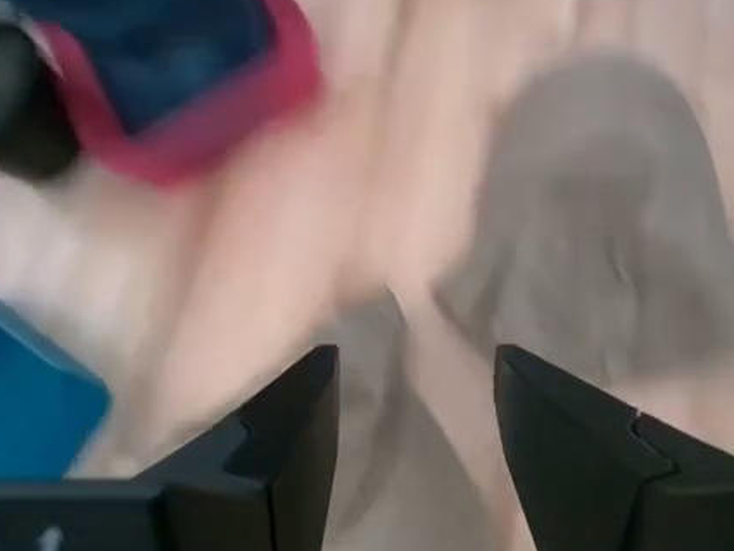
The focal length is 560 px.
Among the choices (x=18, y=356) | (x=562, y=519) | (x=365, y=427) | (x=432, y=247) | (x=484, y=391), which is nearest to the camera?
(x=562, y=519)

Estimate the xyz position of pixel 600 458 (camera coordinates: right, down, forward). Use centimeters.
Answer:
(2.8, 2.2, 6.7)

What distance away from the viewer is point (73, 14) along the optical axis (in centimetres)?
39.7

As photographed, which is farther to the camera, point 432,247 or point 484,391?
point 432,247

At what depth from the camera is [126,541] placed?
35 mm

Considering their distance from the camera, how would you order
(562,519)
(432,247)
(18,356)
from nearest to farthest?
(562,519) < (432,247) < (18,356)

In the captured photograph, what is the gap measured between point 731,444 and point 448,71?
12.50 inches

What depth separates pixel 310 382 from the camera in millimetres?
86

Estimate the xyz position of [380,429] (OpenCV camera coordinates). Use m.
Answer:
(0.007, 0.083, 0.302)

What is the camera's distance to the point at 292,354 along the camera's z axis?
38.9 centimetres

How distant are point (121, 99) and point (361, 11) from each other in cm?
21.0

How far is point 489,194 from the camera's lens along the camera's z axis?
375mm

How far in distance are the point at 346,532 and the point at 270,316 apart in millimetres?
162

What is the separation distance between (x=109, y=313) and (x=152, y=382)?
7.1cm

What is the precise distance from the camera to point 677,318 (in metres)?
0.31

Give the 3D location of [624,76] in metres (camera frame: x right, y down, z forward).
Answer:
(0.170, -0.131, 0.367)

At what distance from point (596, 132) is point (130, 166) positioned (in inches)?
12.69

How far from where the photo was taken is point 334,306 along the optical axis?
0.39 m

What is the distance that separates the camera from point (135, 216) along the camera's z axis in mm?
457

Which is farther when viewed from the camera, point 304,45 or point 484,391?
point 304,45

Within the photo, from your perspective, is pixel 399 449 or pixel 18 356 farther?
pixel 18 356

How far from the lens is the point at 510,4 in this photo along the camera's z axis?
44.3 cm

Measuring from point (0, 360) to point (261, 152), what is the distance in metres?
0.26
